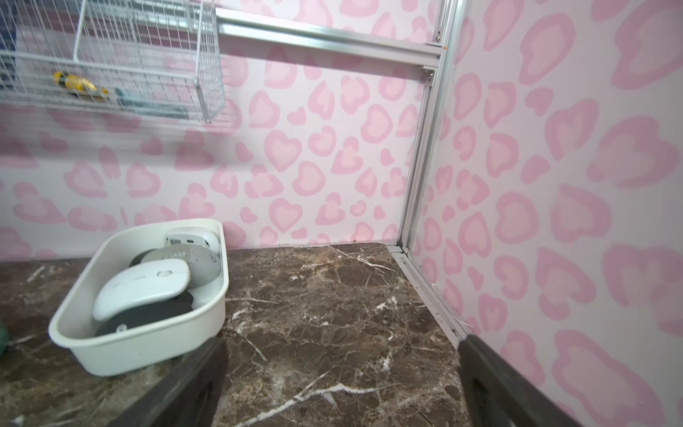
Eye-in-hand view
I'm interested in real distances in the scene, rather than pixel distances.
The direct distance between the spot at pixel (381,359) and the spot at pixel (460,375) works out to 24.0 cm.
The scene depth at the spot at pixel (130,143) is 42.9 cm.
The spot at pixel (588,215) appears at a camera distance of 26.4 cm.
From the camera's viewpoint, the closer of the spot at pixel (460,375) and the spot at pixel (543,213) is the spot at pixel (460,375).
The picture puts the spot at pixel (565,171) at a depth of 28.6 cm.
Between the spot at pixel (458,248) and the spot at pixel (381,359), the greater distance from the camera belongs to the spot at pixel (458,248).
